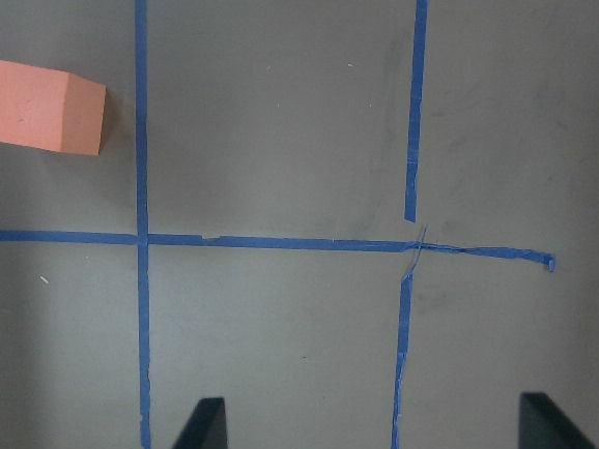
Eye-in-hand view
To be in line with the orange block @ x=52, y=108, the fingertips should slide 229 millimeters left.
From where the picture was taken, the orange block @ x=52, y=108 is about 366 millimeters away.
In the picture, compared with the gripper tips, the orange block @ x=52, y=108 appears higher.
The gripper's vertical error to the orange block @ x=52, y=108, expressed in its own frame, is 131 millimeters up.
